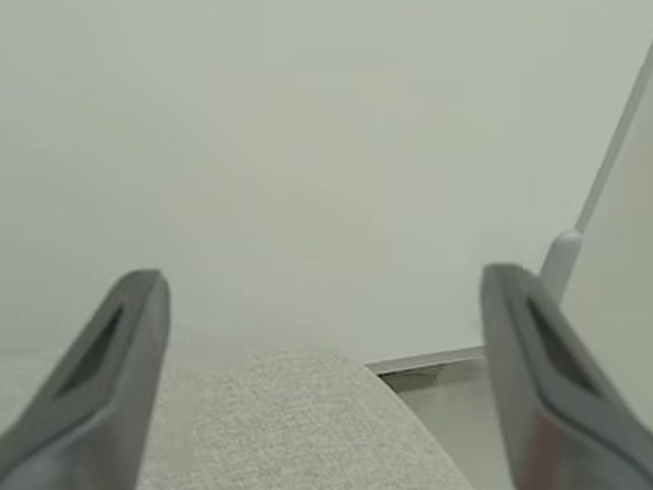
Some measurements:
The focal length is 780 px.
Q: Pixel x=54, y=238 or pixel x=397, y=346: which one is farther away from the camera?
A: Comparing how far pixel x=54, y=238 and pixel x=397, y=346 are from the camera, the farther is pixel x=397, y=346.
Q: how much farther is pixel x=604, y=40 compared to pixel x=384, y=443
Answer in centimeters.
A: Depth-wise, pixel x=604, y=40 exceeds pixel x=384, y=443 by 38.5 centimetres.
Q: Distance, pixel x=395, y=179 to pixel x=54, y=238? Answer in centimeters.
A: The real-world distance between pixel x=395, y=179 and pixel x=54, y=238 is approximately 32.4 centimetres.
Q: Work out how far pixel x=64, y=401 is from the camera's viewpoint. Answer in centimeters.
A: The distance from the camera to pixel x=64, y=401 is 8.3 centimetres.
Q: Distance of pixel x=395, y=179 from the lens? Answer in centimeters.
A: Relative to the camera, pixel x=395, y=179 sits at a depth of 76.8 centimetres.
